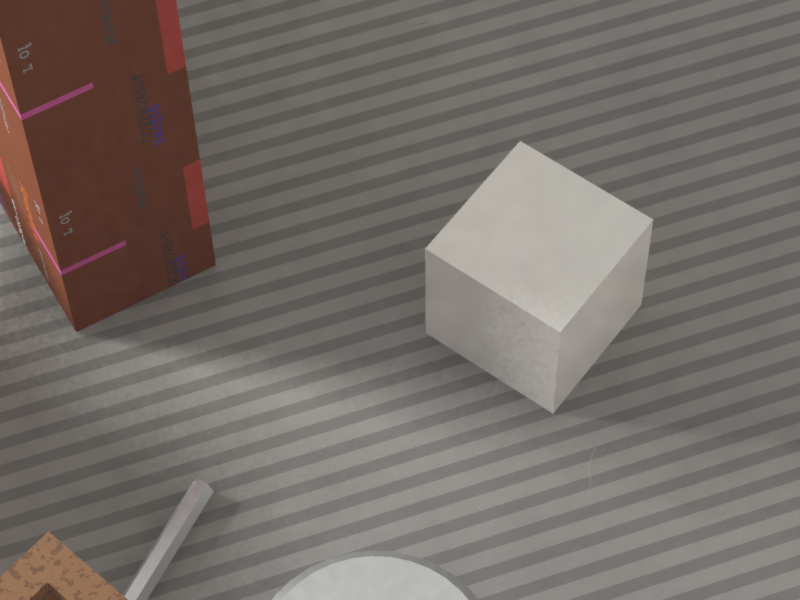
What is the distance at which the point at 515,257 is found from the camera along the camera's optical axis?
2.684 feet

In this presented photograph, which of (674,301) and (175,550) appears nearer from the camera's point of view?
(175,550)

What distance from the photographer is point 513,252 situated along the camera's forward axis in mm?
819

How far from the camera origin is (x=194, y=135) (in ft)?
2.669

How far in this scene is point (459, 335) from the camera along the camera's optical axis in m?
0.853

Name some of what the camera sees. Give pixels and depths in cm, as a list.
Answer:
- block [536, 275]: 81.4 cm

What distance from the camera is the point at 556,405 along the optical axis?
0.849 metres

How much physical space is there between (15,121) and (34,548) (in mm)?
186

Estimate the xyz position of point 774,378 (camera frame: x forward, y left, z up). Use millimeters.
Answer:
(858, -138, -29)

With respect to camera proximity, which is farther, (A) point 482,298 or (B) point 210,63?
(B) point 210,63

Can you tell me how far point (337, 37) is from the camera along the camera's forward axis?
3.096 ft

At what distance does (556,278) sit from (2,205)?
8.95 inches

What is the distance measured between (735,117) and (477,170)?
105 millimetres

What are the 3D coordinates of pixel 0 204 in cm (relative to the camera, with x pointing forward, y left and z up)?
(90.3, 15.5, 3.7)

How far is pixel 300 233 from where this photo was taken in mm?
894

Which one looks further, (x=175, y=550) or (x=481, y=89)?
(x=481, y=89)

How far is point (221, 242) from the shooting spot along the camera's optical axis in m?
0.892

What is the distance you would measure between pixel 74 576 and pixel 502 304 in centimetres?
23.2
